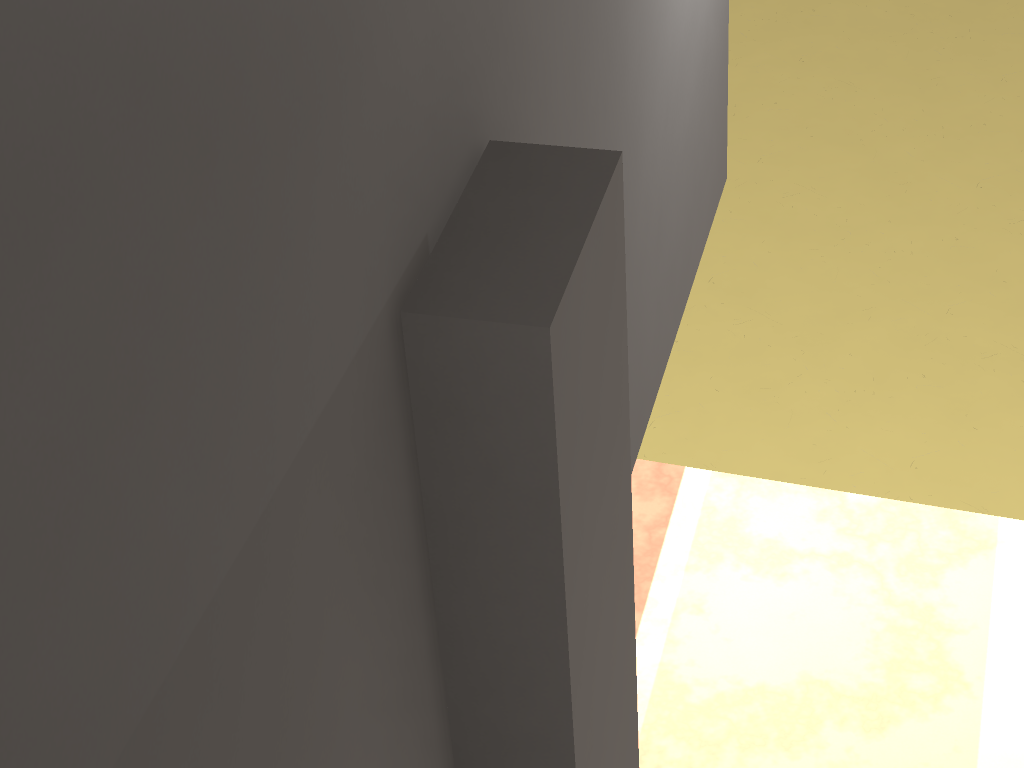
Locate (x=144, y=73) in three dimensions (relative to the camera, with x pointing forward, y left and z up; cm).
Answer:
(20.8, 4.1, 3.4)

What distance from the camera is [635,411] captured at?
1.768 ft

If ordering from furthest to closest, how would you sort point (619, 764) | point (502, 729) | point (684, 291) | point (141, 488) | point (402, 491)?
point (684, 291)
point (619, 764)
point (502, 729)
point (402, 491)
point (141, 488)

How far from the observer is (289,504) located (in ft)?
0.882

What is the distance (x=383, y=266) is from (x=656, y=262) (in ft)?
0.836

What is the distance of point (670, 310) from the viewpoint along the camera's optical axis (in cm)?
57.9

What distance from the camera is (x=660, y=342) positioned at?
1.863ft

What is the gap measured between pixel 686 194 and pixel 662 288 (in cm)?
4.0

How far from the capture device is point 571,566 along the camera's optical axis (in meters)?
0.338

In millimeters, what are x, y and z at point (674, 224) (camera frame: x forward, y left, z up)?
(569, -49, 48)

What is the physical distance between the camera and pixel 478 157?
13.62 inches

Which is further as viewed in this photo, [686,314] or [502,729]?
[686,314]

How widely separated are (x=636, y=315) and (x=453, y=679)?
0.188 metres

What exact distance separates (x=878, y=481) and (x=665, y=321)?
1278 millimetres

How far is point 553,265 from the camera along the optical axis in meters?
0.313

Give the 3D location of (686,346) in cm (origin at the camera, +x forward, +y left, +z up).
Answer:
(199.6, -18.5, 4.0)

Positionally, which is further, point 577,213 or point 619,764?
point 619,764

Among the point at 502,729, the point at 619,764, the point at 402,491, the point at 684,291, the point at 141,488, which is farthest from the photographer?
the point at 684,291

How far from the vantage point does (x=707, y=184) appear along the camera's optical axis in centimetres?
62.5

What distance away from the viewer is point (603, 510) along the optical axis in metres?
0.362

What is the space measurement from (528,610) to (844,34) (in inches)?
90.01

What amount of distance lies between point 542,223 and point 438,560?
64 mm

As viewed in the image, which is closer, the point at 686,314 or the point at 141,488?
the point at 141,488
